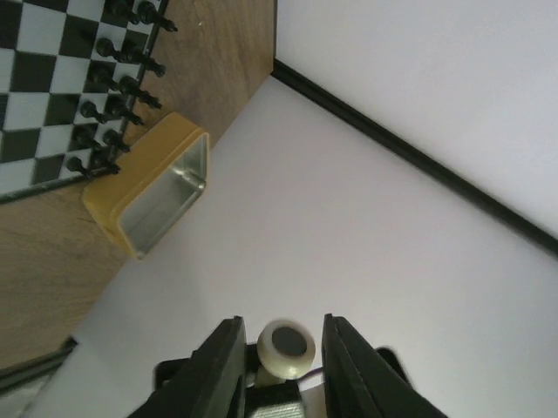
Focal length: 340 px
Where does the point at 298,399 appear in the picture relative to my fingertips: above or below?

below

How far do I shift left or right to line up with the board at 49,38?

left by 0.171 metres

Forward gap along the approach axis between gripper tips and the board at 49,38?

0.205 metres

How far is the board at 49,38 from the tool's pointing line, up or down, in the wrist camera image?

up by 0.083 metres

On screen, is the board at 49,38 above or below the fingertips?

above

